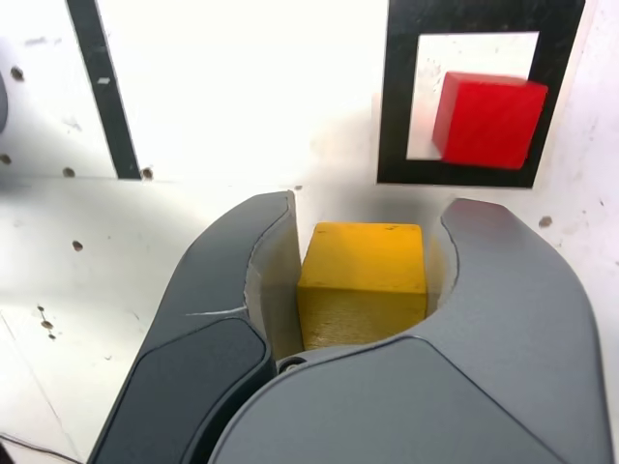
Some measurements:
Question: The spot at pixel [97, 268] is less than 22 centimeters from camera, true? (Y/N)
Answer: N.

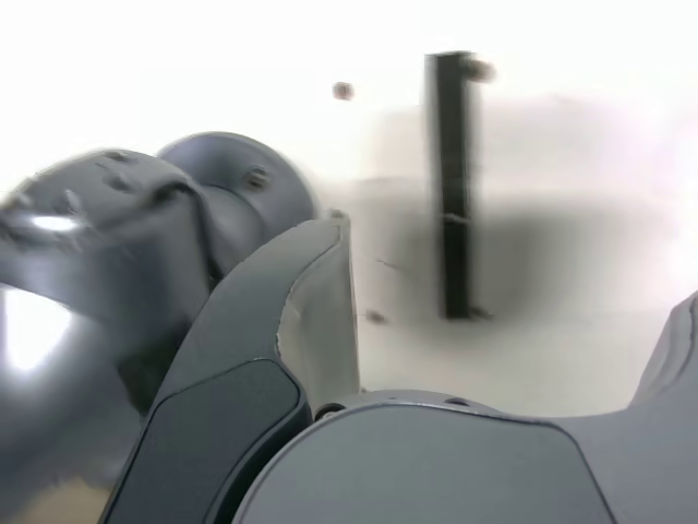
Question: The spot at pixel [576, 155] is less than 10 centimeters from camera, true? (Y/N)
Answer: N.

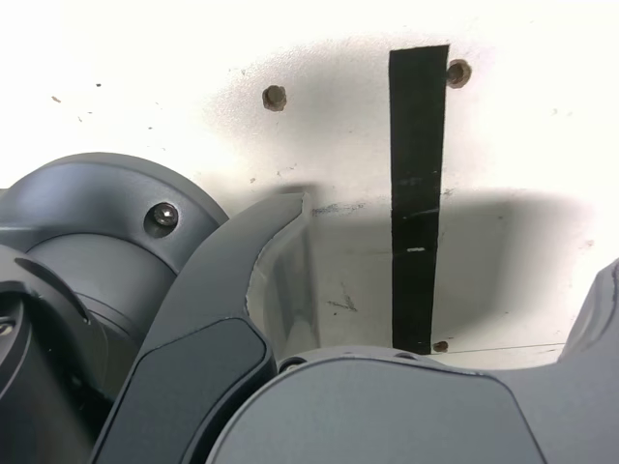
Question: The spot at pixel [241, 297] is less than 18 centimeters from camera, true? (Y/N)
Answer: Y.

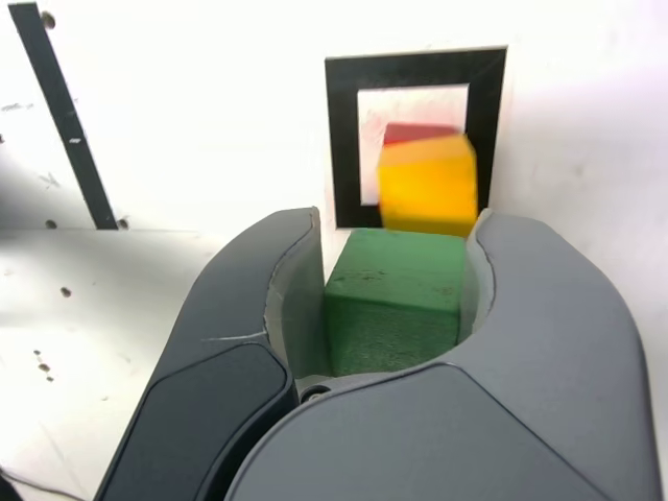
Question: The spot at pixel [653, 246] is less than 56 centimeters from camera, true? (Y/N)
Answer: Y.

